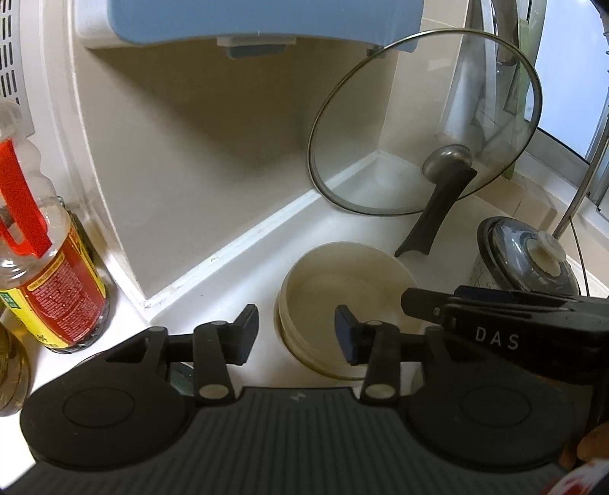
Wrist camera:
[request] Is the blue range hood at (247,19) nearer to the camera than the oil bottle at (57,289), or the other way round?
[reply] the blue range hood
[request] Distance between the lidded metal pot at (525,255) and the oil bottle at (57,289) please
[reply] around 499 millimetres
[request] the lidded metal pot at (525,255) or pixel (223,379) nearer to camera
[reply] pixel (223,379)
[request] Compute the depth of the white counter at (236,274) in camera coordinates.
[reply] around 301 millimetres
[request] At what distance from the camera does pixel (480,269) appear?
[reply] around 311 millimetres
[request] depth of pixel (308,18)
[reply] around 114 millimetres
[request] Camera distance of pixel (244,259)?
[reply] around 301 millimetres
